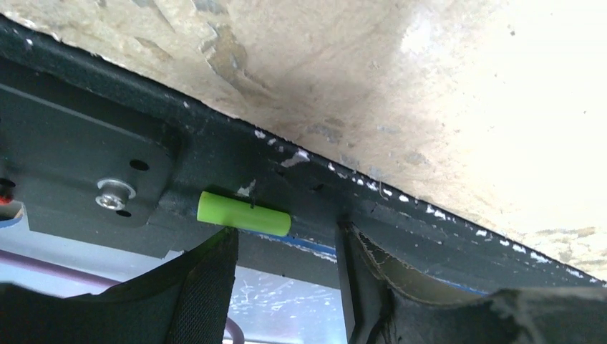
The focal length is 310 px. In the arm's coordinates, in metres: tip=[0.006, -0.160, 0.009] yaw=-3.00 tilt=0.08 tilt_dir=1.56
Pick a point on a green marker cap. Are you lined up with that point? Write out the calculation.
Green marker cap: at (244, 213)
Spot straight below the gripper: (291, 225)
Gap right in the image ≈ -0.020 m
Gap up in the image ≈ 0.015 m
Image right, in the arm's axes = (cos(yaw), sin(yaw)) = (cos(-3.00), sin(-3.00)) = (-0.990, -0.141)
Image up, in the arm's axes = (-sin(yaw), cos(yaw)) = (0.141, -0.990)
Move = gap right * image right + gap up * image up = -0.020 * (-0.990, -0.141) + 0.015 * (0.141, -0.990) = (0.022, -0.012) m
New position = tip + move = (0.006, -0.160) + (0.022, -0.012) = (0.028, -0.172) m
Distance to move = sqrt(0.022^2 + (-0.012)^2) = 0.025 m
Lined up (within 0.02 m)? 0.025 >= 0.02, so no
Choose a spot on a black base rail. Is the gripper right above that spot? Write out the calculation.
Black base rail: at (86, 136)
Spot straight below the gripper: (291, 225)
Gap right in the image ≈ -0.065 m
Gap up in the image ≈ 0.061 m
Image right, in the arm's axes = (cos(yaw), sin(yaw)) = (cos(-3.00), sin(-3.00)) = (-0.990, -0.141)
Image up, in the arm's axes = (-sin(yaw), cos(yaw)) = (0.141, -0.990)
Move = gap right * image right + gap up * image up = -0.065 * (-0.990, -0.141) + 0.061 * (0.141, -0.990) = (0.073, -0.051) m
New position = tip + move = (0.006, -0.160) + (0.073, -0.051) = (0.079, -0.211) m
Distance to move = sqrt(0.073^2 + (-0.051)^2) = 0.089 m
Lined up (within 0.02 m)? 0.089 >= 0.02, so no
